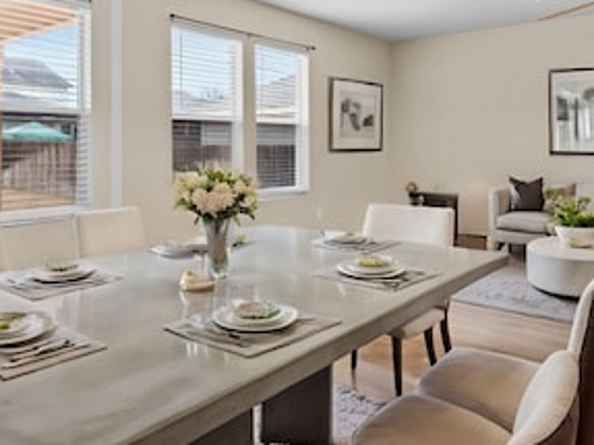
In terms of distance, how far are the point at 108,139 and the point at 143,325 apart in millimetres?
2582

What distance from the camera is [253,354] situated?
1.25 metres

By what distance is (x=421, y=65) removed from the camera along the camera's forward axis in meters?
7.15

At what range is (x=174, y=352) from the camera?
1.25 metres

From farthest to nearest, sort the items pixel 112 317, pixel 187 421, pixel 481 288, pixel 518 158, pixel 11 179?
pixel 518 158
pixel 481 288
pixel 11 179
pixel 112 317
pixel 187 421

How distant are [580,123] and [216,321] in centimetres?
598

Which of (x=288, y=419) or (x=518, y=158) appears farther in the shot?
(x=518, y=158)

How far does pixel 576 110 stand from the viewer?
6.38 m

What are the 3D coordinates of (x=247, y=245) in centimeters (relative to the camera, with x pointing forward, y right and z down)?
(252, -23, 9)

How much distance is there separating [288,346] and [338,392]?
62.1 inches

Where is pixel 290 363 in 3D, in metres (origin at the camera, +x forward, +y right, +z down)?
(1.24, -0.03, 0.28)

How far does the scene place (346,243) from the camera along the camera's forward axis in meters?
2.52

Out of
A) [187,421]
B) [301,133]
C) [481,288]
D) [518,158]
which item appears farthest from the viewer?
[518,158]

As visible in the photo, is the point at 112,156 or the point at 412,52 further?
the point at 412,52

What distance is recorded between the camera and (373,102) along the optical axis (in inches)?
271

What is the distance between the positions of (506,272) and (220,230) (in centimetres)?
403

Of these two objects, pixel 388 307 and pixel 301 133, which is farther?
pixel 301 133

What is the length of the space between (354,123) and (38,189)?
4027 mm

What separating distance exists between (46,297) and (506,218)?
5.16m

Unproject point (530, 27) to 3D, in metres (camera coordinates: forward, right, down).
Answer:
(6.46, 2.46, -2.14)

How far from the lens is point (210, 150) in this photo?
470 cm

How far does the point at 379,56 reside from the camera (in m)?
7.04

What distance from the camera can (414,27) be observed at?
6.44m
